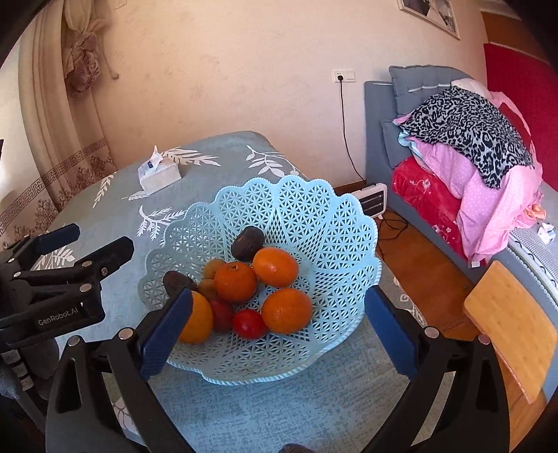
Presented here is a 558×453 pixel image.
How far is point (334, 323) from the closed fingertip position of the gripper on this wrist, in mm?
51

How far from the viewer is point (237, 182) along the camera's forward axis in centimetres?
38.7

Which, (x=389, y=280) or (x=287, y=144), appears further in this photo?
(x=287, y=144)

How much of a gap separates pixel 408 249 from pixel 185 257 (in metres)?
1.256

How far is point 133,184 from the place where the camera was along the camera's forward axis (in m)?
0.495

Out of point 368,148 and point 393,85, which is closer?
point 393,85

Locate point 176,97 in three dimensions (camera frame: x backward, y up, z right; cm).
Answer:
(-94.4, 73.8, -55.7)

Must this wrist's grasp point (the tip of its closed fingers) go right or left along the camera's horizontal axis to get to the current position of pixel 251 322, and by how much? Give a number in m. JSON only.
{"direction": "left", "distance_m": 0.020}

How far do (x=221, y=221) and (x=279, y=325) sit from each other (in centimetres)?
15.3

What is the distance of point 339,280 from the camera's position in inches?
6.88

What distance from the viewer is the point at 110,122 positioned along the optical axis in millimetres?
869

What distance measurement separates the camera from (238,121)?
113.5 centimetres

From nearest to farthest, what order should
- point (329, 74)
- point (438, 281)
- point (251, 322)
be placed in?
point (251, 322) < point (438, 281) < point (329, 74)

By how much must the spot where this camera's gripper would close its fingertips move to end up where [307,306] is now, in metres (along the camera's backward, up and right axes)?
(-0.020, -0.021, 0.022)

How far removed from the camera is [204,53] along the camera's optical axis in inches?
33.12

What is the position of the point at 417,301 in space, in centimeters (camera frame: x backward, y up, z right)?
(-85.3, -36.4, 69.8)

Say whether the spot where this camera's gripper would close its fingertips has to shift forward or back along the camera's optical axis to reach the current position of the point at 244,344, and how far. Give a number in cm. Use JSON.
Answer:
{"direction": "forward", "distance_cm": 2.6}

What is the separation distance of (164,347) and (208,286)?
0.383 ft

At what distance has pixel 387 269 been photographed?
0.206 meters

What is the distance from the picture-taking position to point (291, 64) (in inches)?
39.77

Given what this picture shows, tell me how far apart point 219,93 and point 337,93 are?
2.479 feet

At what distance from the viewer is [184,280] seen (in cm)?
17.4

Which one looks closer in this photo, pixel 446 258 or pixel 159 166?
pixel 159 166

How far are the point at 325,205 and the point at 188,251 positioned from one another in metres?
0.161

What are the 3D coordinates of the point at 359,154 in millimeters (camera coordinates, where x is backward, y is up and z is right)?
(-1487, 563, 630)

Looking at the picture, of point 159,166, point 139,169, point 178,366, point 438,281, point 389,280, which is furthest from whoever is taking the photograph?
point 438,281

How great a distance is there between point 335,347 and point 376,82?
160.0 cm
